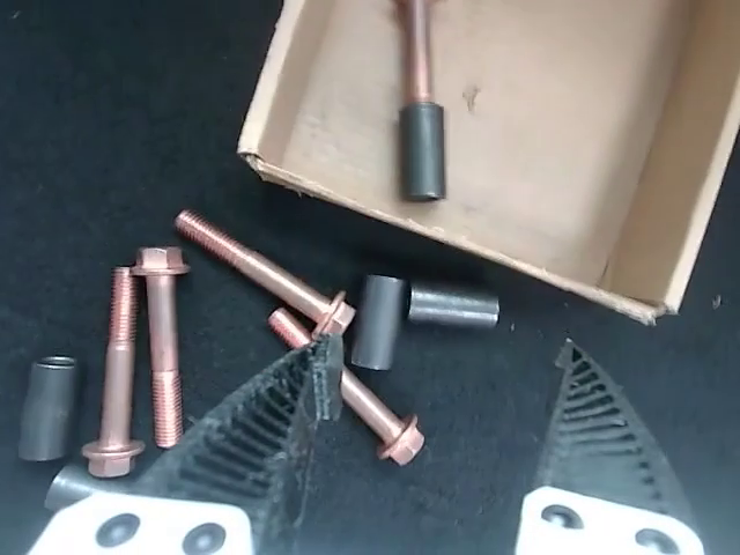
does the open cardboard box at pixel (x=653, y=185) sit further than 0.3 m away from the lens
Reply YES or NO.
NO
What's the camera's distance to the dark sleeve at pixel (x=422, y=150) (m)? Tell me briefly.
The distance from the camera to the dark sleeve at pixel (x=422, y=150) is 0.195 m.
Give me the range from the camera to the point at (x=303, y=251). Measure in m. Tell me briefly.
Seen from the camera, the point at (x=303, y=251) lies at a depth of 0.207 m.
